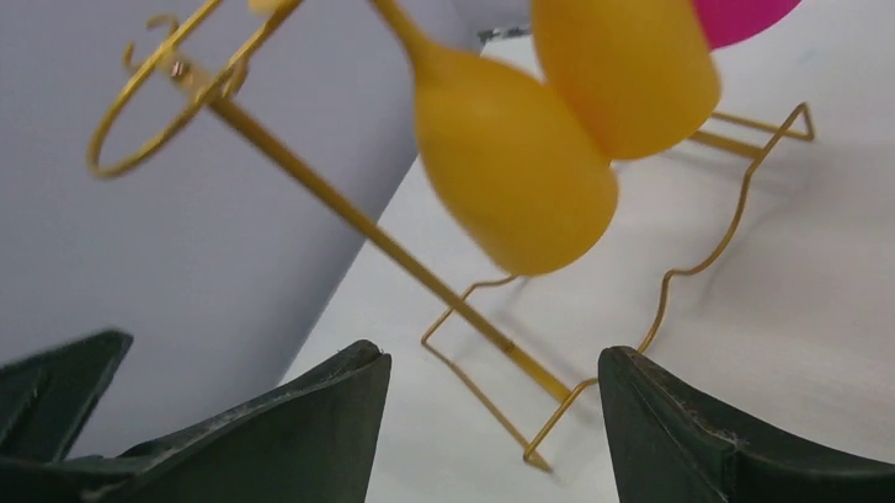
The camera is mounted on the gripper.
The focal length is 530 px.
**Question:** my fingertips and the gold rack at 209,89: how far apart? I need it in millimeters. Reply in plain English.
**Answer:** About 161 millimetres.

